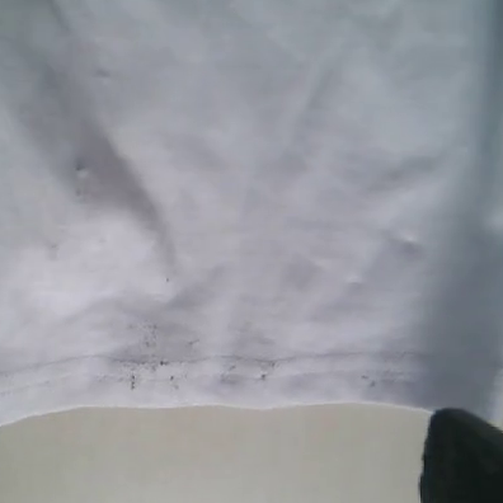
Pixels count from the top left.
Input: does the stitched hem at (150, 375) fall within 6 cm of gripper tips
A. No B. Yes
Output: A
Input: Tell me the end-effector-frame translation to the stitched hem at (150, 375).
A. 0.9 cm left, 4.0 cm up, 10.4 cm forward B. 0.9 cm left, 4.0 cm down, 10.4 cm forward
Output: B
